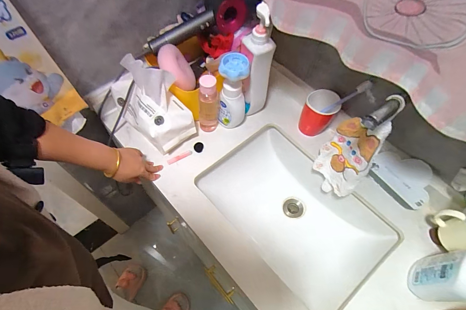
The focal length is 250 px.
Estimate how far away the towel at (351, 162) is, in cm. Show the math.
Edges: (385, 122), (343, 197)
True size ≈ 19.6 cm
Apparent size = √((385 − 343)² + (197 − 122)²) = 86 px
Depth = focal length × true size / apparent size = 250 × 19.6 / 86 = 57.0 cm
